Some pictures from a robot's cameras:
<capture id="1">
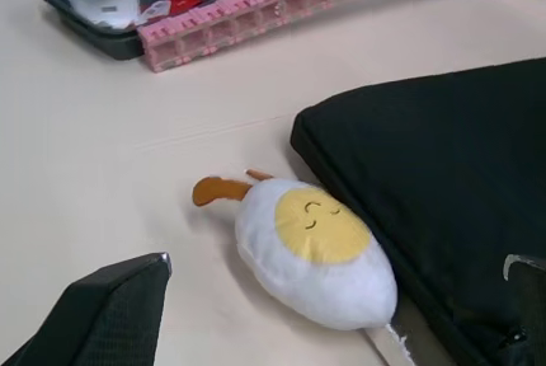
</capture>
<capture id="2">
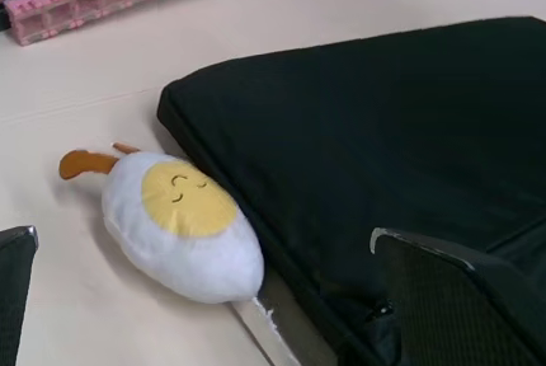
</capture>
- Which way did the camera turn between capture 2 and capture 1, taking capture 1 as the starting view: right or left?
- right
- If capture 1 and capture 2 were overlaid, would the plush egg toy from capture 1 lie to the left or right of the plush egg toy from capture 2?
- right
